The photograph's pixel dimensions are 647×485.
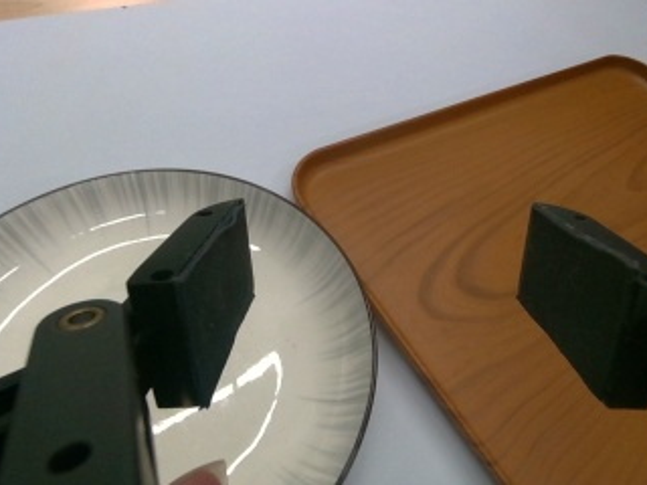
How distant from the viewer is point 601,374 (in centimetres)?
7.8

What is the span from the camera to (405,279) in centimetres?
23.8

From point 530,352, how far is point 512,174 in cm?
13.3

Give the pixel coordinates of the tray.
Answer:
(555, 197)

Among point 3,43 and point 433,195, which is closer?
point 433,195

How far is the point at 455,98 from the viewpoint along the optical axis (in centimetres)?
34.7

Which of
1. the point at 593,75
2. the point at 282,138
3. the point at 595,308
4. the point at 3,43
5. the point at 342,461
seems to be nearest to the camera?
the point at 595,308

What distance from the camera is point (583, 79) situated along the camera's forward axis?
14.97 inches

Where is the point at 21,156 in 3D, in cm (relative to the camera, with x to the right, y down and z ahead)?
(-17.1, -4.9, 26.3)

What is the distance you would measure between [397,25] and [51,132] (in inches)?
11.89

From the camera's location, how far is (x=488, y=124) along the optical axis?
1.072ft

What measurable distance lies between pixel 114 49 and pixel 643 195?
0.402 meters

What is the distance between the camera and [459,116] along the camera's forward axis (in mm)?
324

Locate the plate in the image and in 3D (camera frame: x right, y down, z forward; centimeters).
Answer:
[79, 271], at (-11.6, 1.4, 21.9)

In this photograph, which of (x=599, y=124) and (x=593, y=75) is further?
(x=593, y=75)

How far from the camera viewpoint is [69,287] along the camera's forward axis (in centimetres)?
21.4

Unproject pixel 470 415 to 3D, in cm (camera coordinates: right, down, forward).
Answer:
(6.8, 8.0, 19.8)

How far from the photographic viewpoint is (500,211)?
0.901 ft

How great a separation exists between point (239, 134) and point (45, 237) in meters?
0.129
